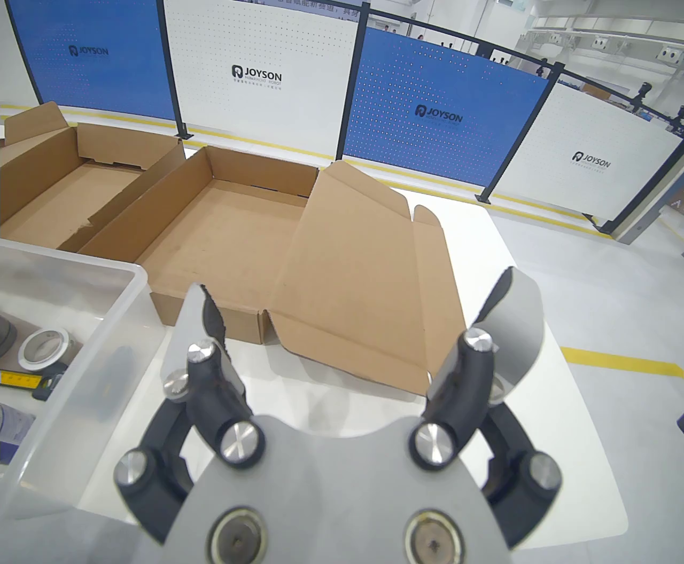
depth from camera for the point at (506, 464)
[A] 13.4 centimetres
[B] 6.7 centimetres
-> [B] 6.7 centimetres
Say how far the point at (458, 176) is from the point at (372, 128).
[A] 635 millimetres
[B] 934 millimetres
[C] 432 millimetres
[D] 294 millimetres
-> [B] 934 millimetres
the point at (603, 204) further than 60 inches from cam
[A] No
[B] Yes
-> [B] Yes
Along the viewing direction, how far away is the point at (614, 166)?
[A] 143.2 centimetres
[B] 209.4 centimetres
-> [B] 209.4 centimetres
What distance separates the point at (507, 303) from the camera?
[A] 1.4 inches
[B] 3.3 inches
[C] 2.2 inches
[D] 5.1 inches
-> [B] 3.3 inches
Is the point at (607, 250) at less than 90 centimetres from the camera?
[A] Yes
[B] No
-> [B] No
